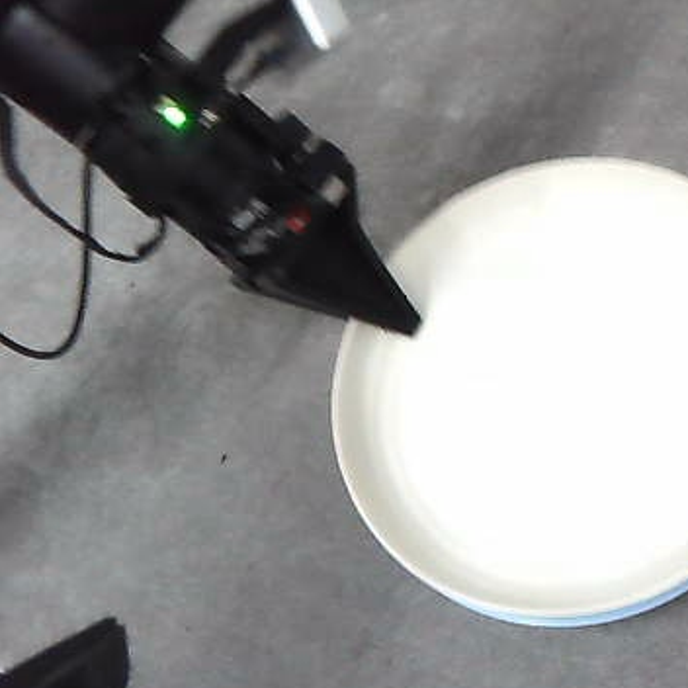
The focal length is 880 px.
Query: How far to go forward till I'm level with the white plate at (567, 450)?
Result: 27cm
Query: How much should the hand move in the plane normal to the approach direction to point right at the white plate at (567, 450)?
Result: Right: 5cm; down: 8cm
